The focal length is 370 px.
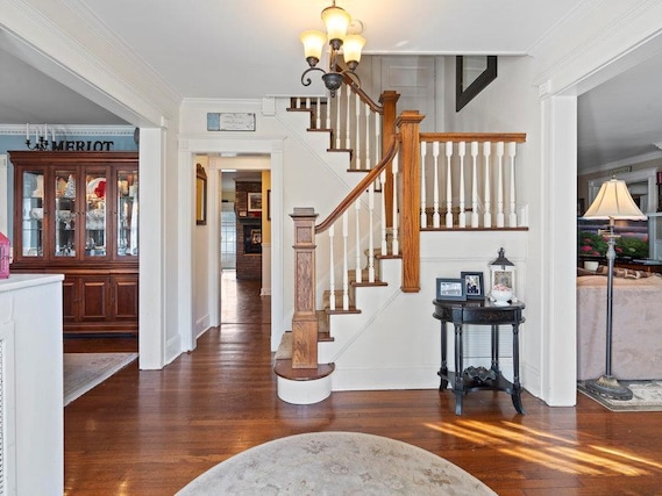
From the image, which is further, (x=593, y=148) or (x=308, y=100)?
(x=593, y=148)

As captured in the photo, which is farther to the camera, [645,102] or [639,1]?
[645,102]

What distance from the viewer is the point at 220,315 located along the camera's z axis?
5180 millimetres

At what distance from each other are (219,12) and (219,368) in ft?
9.27

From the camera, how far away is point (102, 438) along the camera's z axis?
221 cm

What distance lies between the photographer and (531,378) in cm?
288

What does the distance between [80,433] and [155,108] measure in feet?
8.47

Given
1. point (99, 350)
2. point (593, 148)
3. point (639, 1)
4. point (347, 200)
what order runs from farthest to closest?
1. point (593, 148)
2. point (99, 350)
3. point (347, 200)
4. point (639, 1)

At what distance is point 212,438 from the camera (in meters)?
2.21

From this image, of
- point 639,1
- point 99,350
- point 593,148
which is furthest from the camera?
point 593,148

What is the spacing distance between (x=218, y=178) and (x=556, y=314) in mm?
4133

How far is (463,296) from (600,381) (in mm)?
1263

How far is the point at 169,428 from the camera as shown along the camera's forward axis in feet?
7.67

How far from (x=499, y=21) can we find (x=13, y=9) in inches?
107

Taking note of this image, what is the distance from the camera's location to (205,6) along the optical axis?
2.22 meters

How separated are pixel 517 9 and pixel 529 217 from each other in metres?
1.43

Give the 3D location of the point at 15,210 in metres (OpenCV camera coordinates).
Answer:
(-3.63, -0.43, 4.25)

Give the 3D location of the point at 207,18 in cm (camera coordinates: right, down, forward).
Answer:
(-78, -146, 235)

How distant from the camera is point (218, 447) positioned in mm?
2114

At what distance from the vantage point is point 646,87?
3.54 meters

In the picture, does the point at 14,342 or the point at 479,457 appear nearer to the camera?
the point at 14,342

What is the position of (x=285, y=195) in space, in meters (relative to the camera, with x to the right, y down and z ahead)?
(-0.49, -0.56, 3.96)

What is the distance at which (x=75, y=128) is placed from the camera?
4500 mm
